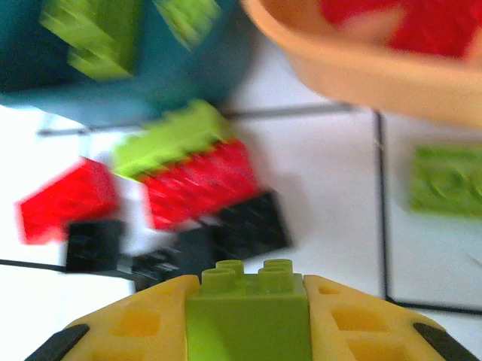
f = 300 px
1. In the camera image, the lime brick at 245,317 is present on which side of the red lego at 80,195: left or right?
right
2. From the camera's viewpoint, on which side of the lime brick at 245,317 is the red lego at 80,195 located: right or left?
left
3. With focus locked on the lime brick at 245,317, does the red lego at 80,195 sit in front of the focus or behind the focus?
behind the focus
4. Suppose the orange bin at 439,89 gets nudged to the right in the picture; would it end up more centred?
no
